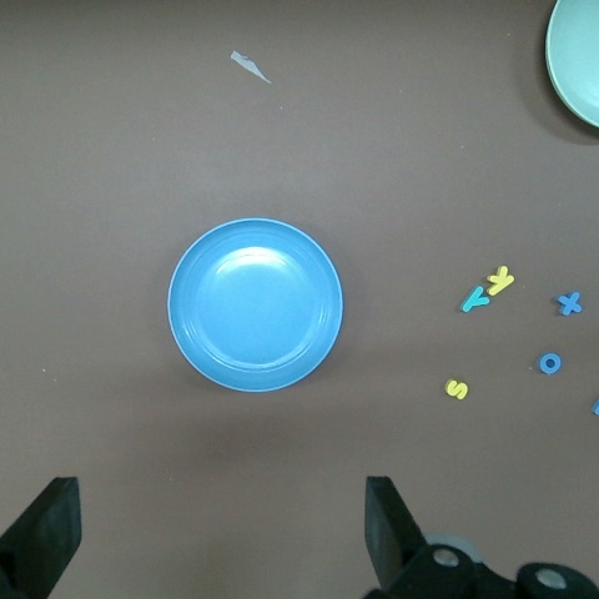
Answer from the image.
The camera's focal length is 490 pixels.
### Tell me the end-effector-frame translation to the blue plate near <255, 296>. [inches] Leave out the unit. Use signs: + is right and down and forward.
+0.4, -1.5, +16.0

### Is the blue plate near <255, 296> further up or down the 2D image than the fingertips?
Up.

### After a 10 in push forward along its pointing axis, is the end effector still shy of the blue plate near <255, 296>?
Yes.

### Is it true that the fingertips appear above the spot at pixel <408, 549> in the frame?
Yes.

